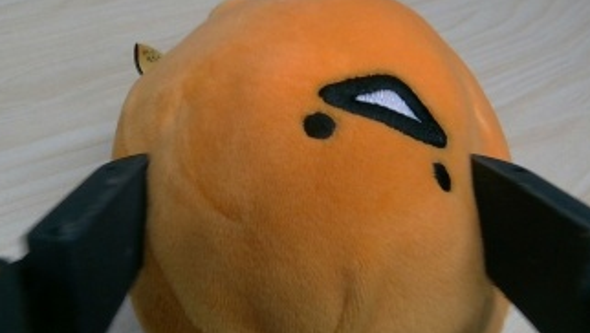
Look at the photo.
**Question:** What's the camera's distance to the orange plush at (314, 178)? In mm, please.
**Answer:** About 74 millimeters

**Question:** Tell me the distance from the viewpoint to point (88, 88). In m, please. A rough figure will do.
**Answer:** About 0.21 meters

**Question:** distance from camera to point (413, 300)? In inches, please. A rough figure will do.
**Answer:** About 3 inches

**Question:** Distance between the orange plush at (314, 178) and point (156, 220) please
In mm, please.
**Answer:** About 33 millimeters

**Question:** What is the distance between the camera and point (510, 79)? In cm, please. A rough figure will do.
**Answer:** About 28 centimeters

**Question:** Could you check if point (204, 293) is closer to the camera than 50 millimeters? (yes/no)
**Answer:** No

